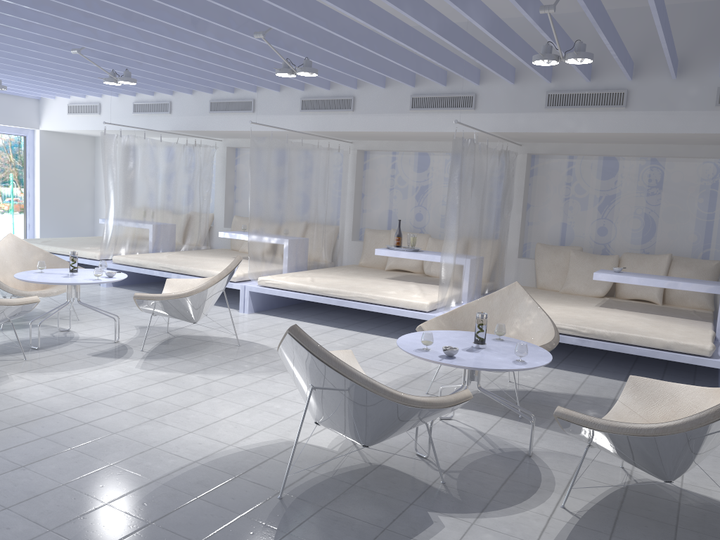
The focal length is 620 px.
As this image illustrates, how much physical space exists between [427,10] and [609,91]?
2268 millimetres

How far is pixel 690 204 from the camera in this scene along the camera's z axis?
21.0 feet

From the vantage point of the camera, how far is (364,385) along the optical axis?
2.52 metres

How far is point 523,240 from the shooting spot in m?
7.25

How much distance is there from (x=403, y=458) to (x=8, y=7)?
4214 millimetres

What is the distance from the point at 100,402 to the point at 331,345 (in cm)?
215

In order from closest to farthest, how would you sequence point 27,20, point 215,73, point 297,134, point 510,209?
1. point 27,20
2. point 215,73
3. point 510,209
4. point 297,134

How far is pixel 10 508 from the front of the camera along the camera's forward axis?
247 centimetres

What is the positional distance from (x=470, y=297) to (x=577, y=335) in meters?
1.30

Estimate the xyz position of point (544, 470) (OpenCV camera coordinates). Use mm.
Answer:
(924, 1005, 3122)

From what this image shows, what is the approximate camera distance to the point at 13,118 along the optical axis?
9260mm

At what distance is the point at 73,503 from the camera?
8.30ft

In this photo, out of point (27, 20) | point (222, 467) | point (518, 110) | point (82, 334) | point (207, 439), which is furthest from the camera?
point (518, 110)

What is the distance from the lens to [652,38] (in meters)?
5.39

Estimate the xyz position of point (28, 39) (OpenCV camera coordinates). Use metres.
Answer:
(-2.86, -1.99, 5.39)

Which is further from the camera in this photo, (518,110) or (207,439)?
(518,110)

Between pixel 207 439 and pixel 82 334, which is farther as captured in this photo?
pixel 82 334

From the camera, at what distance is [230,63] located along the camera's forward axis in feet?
19.9

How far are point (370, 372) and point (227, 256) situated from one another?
4070mm

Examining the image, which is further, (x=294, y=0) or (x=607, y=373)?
(x=607, y=373)

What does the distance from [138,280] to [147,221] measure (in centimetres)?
77

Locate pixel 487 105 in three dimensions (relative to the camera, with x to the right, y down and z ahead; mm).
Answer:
(1257, -1624, 6143)

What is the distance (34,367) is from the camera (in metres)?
4.29
